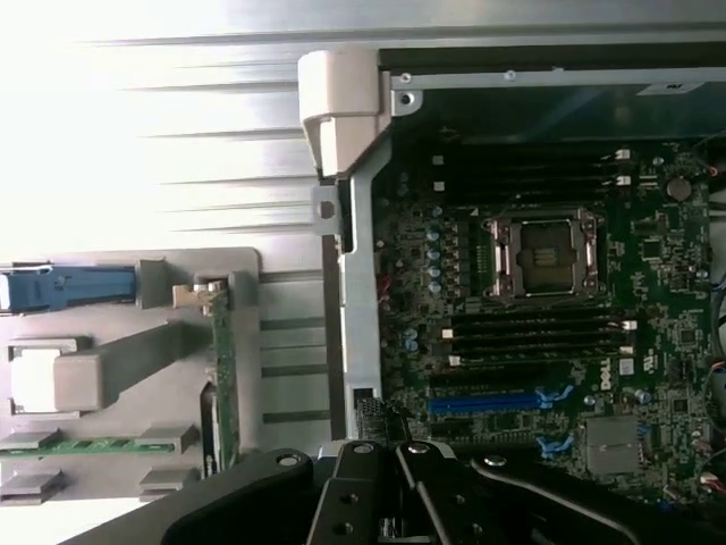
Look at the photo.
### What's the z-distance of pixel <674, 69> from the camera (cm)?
I'd say 21.2 cm.

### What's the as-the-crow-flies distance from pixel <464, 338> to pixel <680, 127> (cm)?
Around 22.9 cm, point to point.

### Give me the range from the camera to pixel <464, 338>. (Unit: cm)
It's roughly 35.7 cm from the lens.

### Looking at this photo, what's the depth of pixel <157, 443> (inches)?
13.7 in or so.

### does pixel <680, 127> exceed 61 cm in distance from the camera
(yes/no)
no

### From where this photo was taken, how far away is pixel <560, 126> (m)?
Estimated at 0.323 m.

